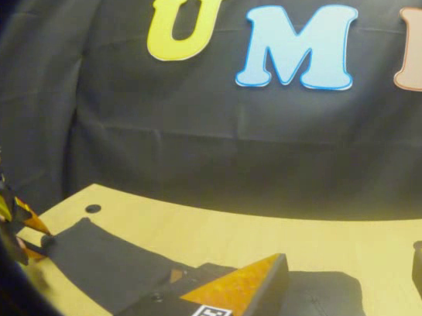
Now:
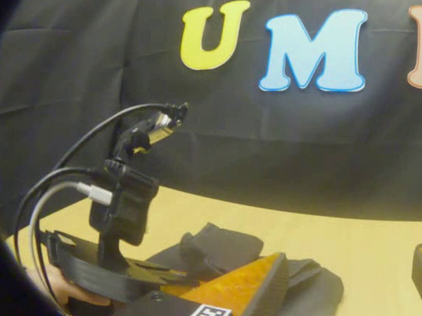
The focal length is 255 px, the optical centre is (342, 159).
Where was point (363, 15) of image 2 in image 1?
[353, 12]
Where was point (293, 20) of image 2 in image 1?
[278, 12]
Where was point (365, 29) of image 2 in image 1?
[354, 26]
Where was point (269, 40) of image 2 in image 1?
[249, 32]
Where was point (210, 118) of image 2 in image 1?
[179, 114]
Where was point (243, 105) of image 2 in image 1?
[216, 101]
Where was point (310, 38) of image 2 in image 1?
[296, 32]
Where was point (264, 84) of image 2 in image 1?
[241, 79]
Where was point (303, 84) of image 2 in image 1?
[285, 81]
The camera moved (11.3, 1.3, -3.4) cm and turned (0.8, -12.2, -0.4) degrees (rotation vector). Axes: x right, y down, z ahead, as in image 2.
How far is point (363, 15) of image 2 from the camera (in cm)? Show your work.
Same point in image 1: (353, 12)
Lens distortion: too large to triangulate
Depth ≈ 71.3 cm
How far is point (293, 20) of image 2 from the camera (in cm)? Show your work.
Same point in image 1: (278, 12)
Lens distortion: too large to triangulate
Depth ≈ 75.5 cm
